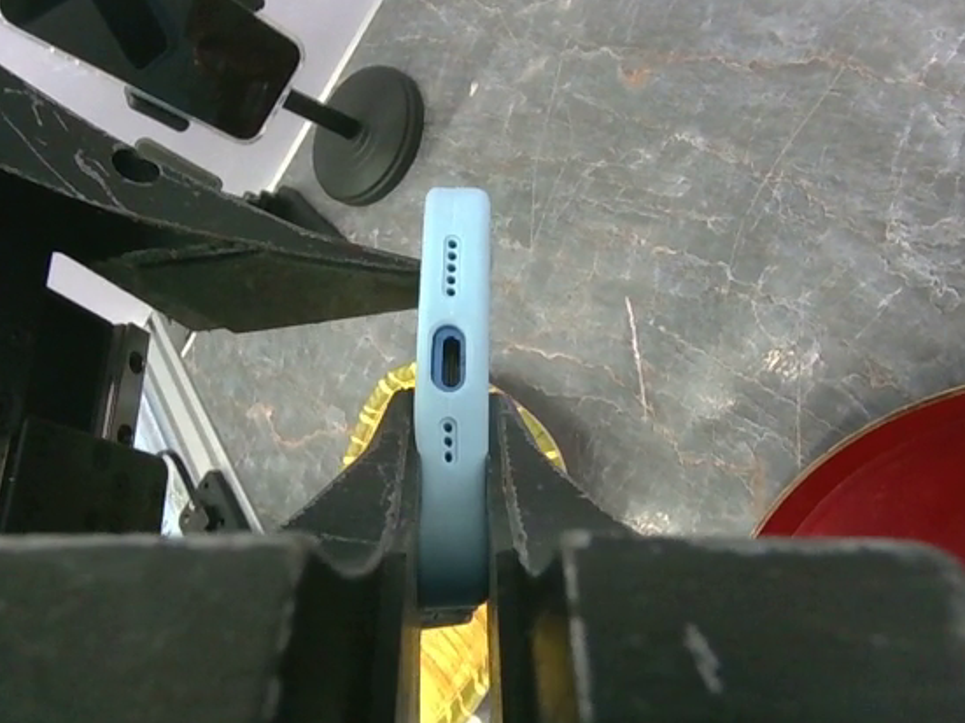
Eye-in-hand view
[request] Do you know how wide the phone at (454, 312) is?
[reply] 1.2cm
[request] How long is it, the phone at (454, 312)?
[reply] 7.2cm
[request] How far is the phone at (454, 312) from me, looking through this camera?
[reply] 11.5cm
